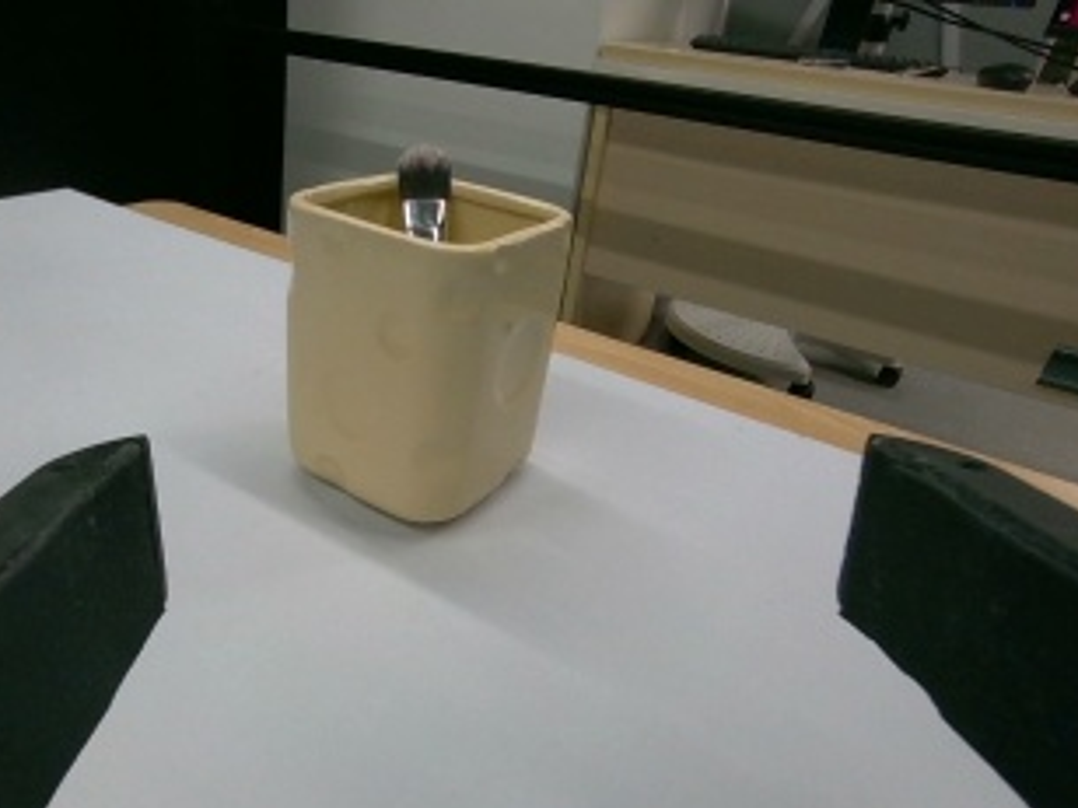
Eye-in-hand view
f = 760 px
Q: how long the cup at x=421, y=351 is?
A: Approximately 142 millimeters.
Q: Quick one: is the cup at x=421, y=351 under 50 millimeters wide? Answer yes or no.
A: No.
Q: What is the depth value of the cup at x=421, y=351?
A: Approximately 240 millimeters.
